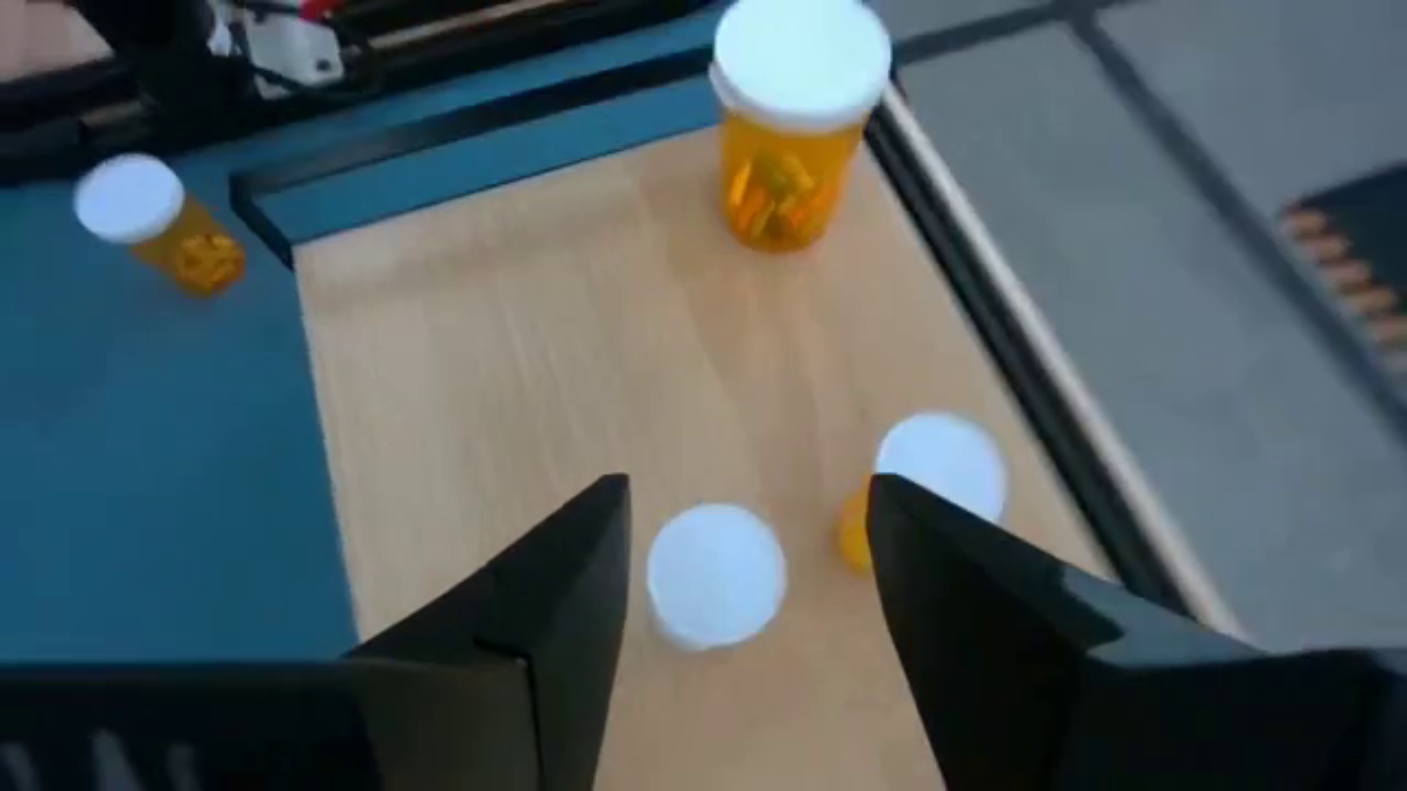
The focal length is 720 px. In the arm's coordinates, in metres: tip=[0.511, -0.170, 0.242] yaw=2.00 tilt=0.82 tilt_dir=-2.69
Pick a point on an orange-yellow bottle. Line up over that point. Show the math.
Orange-yellow bottle: pixel (139, 209)
Spot straight below the gripper: (758, 562)
Error right in the picture: about -0.283 m
Error up in the picture: about 0.197 m
Picture right, in the arm's axes = (cos(yaw), sin(yaw)) = (cos(2.00), sin(2.00)) = (-0.416, 0.909)
Picture up, in the arm's axes = (-sin(yaw), cos(yaw)) = (-0.909, -0.416)
Move = error right * picture right + error up * picture up = -0.283 * (-0.416, 0.909) + 0.197 * (-0.909, -0.416) = (-0.061, -0.339) m
Goal = tip + move = (0.511, -0.170) + (-0.061, -0.339) = (0.450, -0.509) m
Distance to move = sqrt((-0.061)^2 + (-0.339)^2) = 0.344 m
Lined up before the move (within 0.02 m)? 0.344 >= 0.02, so no
